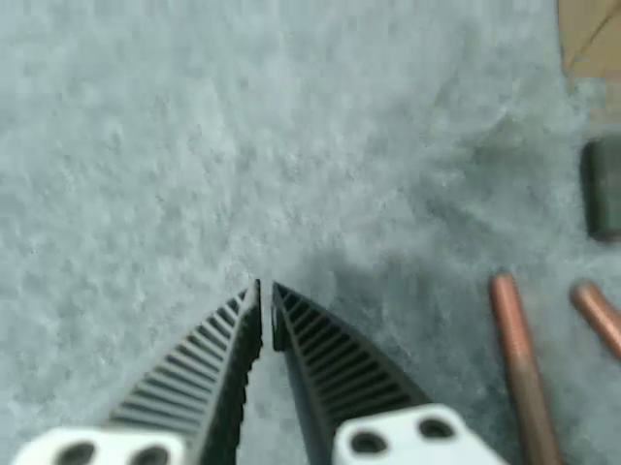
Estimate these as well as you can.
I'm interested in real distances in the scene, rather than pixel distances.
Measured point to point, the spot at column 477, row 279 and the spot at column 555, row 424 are 1.9 inches apart.
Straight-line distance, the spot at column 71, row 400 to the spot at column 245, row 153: 4.1 inches.
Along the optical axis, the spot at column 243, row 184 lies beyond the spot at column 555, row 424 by 1.1 inches.
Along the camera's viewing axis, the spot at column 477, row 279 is 5.7 inches out.
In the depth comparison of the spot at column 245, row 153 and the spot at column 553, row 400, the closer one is the spot at column 553, row 400.
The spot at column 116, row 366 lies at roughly 5.9 inches from the camera.
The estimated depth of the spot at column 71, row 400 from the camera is 5.9 inches.
